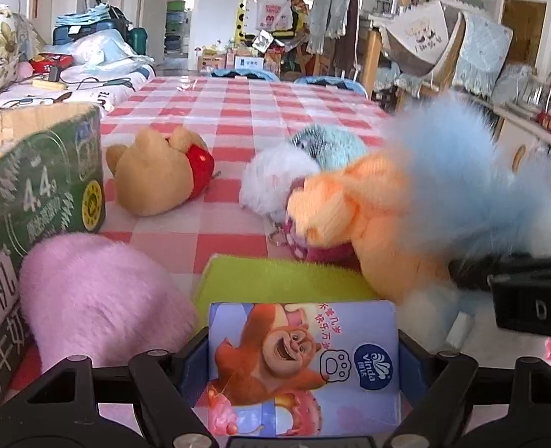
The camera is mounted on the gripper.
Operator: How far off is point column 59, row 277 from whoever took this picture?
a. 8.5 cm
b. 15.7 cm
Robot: b
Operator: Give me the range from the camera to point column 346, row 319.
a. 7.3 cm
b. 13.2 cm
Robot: b
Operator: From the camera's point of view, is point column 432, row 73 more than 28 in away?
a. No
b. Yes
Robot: b
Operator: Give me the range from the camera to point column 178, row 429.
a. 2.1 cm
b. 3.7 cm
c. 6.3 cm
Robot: c
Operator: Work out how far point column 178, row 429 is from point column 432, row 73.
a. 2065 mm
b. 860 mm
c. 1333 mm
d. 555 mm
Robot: a
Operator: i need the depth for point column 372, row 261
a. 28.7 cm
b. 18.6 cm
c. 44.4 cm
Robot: b
